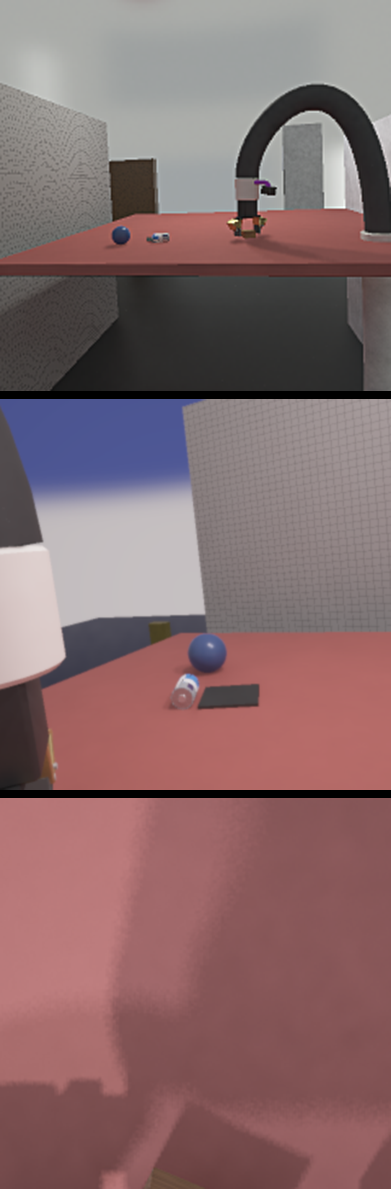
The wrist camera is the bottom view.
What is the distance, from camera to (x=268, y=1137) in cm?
13.9

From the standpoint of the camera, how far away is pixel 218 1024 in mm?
134

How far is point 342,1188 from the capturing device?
141mm

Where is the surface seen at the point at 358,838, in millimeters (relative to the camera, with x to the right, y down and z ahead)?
(39, -37, 127)

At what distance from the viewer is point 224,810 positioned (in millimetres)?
126

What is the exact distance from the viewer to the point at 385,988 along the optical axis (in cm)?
13.2

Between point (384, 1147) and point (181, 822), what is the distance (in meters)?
0.096

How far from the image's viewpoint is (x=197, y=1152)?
14.0 cm

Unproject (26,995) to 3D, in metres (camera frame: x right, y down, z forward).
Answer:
(-0.040, 0.001, 0.134)

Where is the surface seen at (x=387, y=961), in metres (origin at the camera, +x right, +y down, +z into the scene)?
(0.047, -0.008, 0.131)

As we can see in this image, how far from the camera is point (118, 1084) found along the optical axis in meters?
0.137

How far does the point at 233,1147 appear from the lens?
0.139m

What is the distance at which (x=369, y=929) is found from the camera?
5.12 inches
